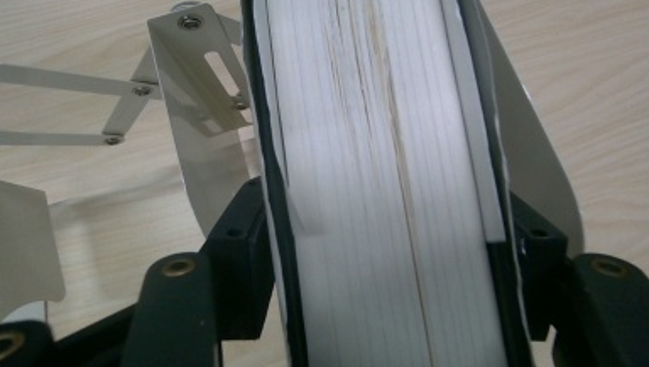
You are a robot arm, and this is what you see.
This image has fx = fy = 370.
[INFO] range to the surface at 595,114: 291mm
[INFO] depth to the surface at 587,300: 62mm
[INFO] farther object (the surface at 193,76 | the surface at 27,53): the surface at 27,53
